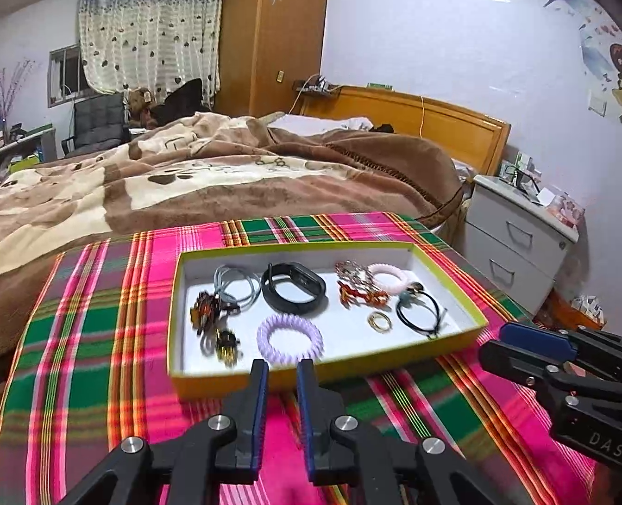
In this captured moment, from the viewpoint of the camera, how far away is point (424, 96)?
1323 mm

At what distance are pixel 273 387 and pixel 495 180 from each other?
1.04 meters

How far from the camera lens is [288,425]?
0.535ft

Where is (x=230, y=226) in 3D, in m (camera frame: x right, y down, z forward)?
(-0.114, -0.039, 0.394)

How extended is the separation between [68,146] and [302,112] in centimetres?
190.4

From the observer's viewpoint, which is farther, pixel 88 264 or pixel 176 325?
pixel 88 264

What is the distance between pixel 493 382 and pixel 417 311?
0.11m

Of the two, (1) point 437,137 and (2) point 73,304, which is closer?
(2) point 73,304

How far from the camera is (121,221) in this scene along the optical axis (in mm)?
495

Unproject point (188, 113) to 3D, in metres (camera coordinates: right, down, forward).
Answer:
(-0.980, -1.207, 2.035)

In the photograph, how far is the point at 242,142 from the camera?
3.788 feet

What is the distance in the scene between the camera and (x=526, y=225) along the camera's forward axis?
27.93 inches

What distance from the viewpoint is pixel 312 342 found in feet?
0.75

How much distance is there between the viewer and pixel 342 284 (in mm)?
285

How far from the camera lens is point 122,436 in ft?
0.41

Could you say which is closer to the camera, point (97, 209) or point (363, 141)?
point (97, 209)

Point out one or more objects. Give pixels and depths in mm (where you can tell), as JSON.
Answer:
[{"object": "tray", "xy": [178, 294]}, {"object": "plaid cloth", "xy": [104, 303], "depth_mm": 228}]

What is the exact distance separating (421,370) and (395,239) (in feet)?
0.82
